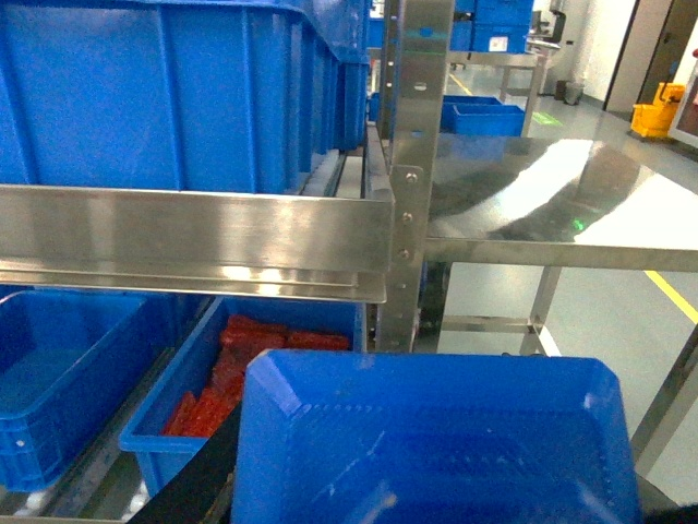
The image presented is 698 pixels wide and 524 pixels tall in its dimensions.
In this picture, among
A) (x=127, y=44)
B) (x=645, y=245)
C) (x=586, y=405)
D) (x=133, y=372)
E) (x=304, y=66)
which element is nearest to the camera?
(x=586, y=405)

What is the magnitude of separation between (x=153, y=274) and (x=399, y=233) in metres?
0.280

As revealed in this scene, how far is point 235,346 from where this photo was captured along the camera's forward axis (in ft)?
3.278

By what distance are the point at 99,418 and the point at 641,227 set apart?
1.048 meters

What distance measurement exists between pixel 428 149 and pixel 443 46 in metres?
0.103

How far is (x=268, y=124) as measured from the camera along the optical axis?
0.374 m

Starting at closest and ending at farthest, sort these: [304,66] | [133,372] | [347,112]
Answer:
[304,66] → [347,112] → [133,372]

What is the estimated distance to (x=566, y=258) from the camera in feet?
2.138

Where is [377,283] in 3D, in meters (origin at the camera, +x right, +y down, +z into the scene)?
(0.020, 0.010, 0.456)

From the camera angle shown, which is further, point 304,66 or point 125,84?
point 304,66

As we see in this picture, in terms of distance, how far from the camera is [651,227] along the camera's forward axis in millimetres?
709

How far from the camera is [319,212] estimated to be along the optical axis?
38.7cm

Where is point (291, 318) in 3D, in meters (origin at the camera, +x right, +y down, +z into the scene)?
(-0.162, 0.108, 1.066)

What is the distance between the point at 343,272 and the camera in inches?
17.25

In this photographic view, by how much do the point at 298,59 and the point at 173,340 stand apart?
94.5 cm

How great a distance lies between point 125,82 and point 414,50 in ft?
0.884

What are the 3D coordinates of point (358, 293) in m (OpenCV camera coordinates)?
(0.000, 0.019, 0.433)

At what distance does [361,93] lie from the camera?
848 millimetres

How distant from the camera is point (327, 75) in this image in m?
0.610

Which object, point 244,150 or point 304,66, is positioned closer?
point 244,150

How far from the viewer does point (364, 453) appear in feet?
0.218

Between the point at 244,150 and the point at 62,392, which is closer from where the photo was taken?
the point at 244,150

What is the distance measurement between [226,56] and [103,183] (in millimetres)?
163
